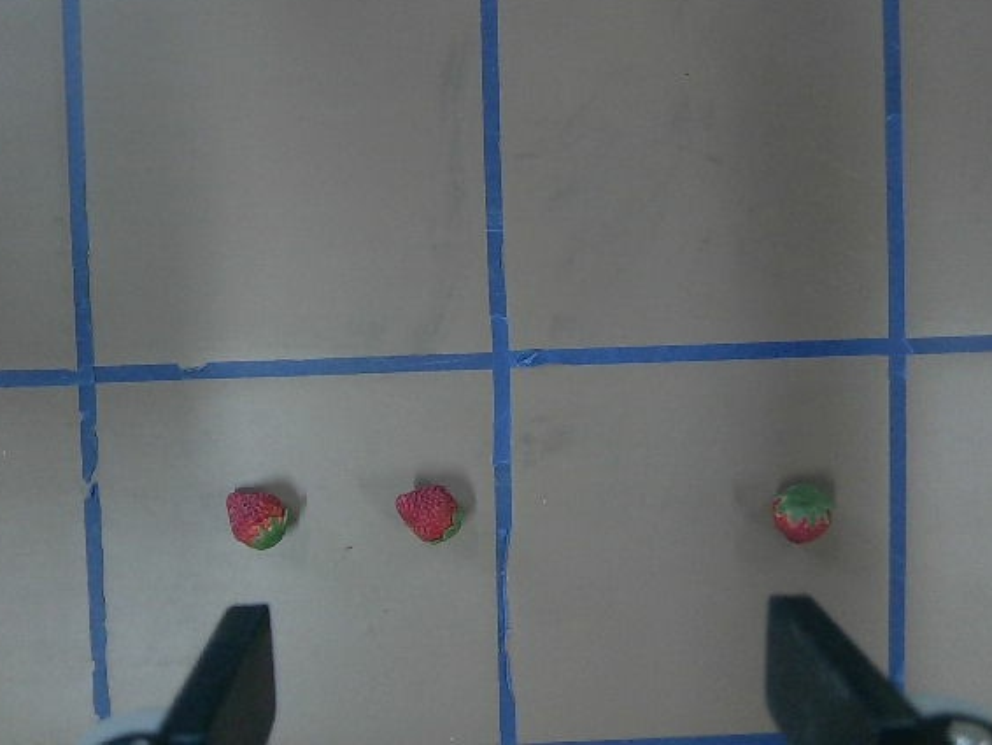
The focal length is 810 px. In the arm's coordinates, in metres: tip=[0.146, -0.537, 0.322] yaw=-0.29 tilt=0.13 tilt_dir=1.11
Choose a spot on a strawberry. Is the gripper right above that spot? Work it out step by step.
Strawberry: at (428, 509)
Spot straight below the gripper: (469, 436)
Gap right in the image ≈ -0.025 m
Gap up in the image ≈ -0.037 m
Image right, in the arm's axes = (cos(yaw), sin(yaw)) = (cos(-0.29), sin(-0.29)) = (0.958, -0.286)
Image up, in the arm's axes = (-sin(yaw), cos(yaw)) = (0.286, 0.958)
Move = gap right × image right + gap up × image up = -0.025 × (0.958, -0.286) + (-0.037) × (0.286, 0.958) = (-0.035, -0.028) m
Goal = tip + move = (0.146, -0.537) + (-0.035, -0.028) = (0.111, -0.565) m
Distance to move = √((-0.035)² + (-0.028)²) = 0.045 m
Lined up (within 0.02 m)? 0.045 ≥ 0.02, so no
